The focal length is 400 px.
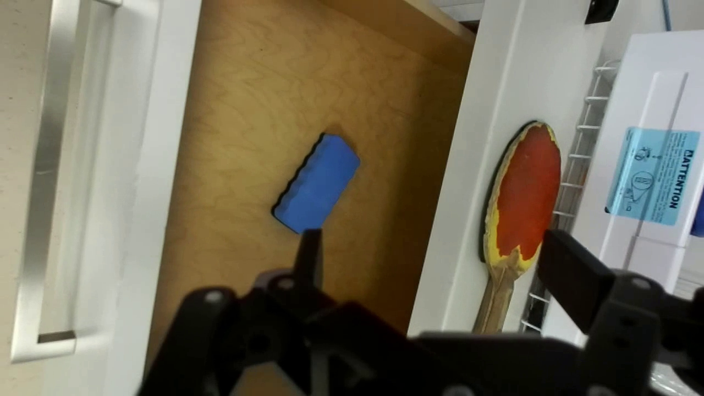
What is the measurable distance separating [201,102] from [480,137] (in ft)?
0.803

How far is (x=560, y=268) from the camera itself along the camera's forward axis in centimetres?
14.4

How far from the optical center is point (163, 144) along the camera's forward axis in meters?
0.208

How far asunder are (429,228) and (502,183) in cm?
26.0

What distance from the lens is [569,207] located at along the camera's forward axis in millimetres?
489

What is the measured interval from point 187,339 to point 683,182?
1.559ft

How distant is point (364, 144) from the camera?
0.484 m

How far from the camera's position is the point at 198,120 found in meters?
0.343

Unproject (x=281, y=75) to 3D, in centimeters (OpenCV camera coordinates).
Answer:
(-7.0, -11.9, 38.7)

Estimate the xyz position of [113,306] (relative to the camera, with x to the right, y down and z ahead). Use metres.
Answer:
(-0.129, 0.058, 0.216)

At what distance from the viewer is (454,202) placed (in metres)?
0.377

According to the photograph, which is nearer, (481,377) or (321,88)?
(481,377)

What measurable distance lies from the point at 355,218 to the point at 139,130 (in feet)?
1.060

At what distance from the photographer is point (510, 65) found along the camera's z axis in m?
0.351

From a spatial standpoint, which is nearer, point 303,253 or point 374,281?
point 303,253

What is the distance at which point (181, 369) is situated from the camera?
0.083m

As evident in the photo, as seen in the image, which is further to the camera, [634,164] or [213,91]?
[634,164]
